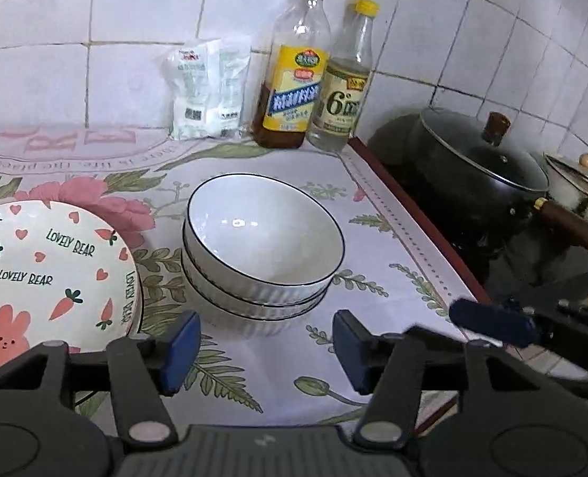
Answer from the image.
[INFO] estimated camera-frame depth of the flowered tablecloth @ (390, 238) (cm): 48.8
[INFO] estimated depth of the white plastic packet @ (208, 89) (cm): 50.1
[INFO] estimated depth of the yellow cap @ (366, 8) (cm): 49.3
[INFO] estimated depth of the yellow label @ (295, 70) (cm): 50.7
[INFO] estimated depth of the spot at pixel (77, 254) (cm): 30.1
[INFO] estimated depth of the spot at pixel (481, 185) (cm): 50.8
